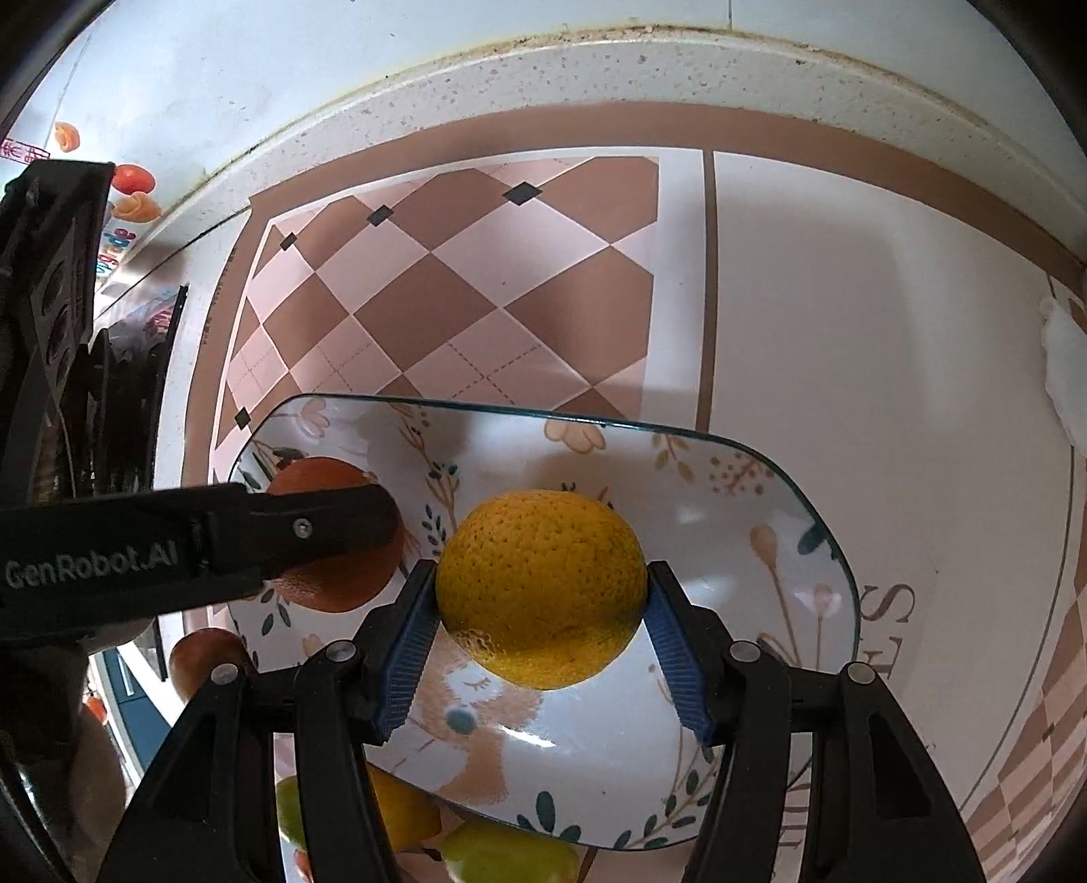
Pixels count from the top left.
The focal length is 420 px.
> For a 0.02 m opening, is the yellow fruit at (x=541, y=574) narrow enough?
No
> which is nearer, the brownish fruit at (x=337, y=583) or the yellow fruit at (x=541, y=574)
The yellow fruit
